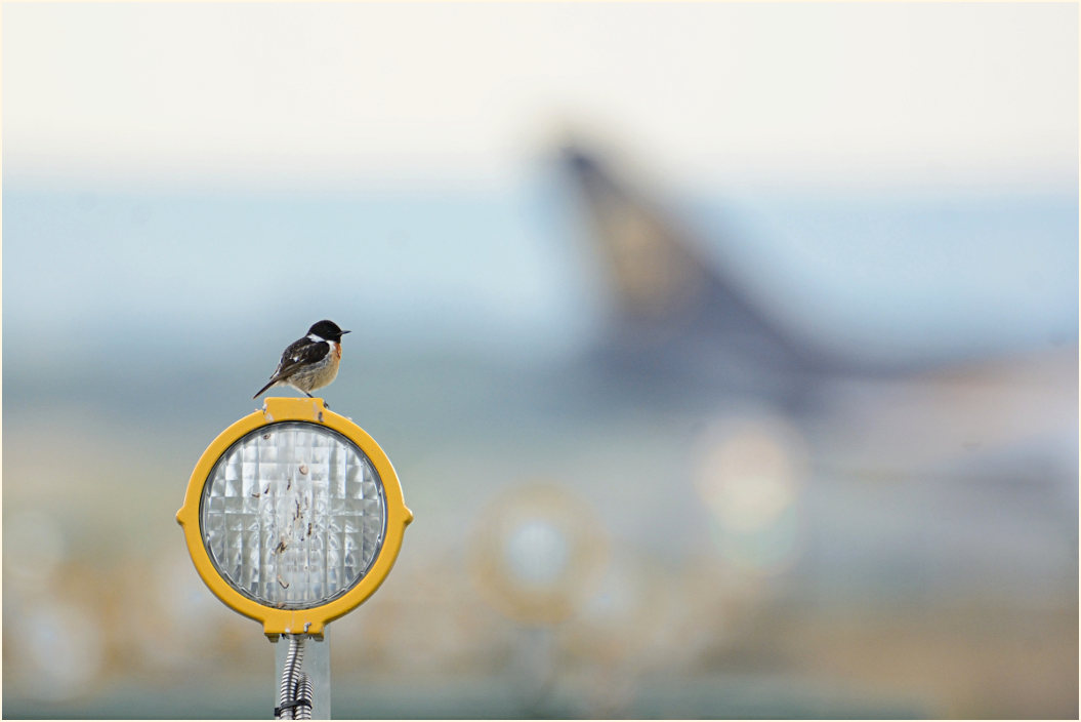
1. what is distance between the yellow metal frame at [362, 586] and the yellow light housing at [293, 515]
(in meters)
0.117 meters
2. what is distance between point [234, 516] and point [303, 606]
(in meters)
0.124 meters
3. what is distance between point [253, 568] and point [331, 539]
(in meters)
0.085 meters
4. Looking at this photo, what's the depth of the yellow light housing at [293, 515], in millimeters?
1616 millimeters
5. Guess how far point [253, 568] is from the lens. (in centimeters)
159.0 centimeters
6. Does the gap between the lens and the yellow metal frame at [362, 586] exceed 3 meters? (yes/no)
no
